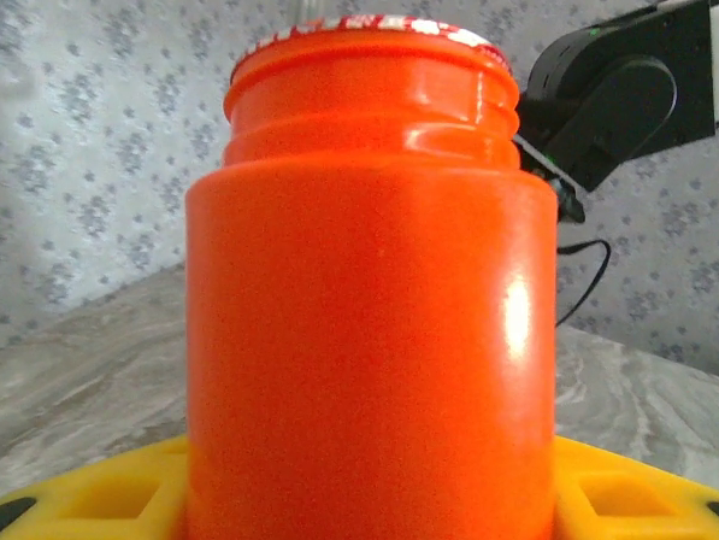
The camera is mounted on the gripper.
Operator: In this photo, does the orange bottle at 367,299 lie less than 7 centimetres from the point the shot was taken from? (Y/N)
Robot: Y
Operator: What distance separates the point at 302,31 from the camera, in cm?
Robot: approximately 5.4 centimetres
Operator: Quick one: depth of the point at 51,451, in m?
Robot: approximately 0.369 metres
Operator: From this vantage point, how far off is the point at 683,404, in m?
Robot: approximately 0.523 metres
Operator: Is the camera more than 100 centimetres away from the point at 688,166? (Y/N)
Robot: N
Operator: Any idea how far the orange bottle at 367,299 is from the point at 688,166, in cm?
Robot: approximately 69.5 centimetres
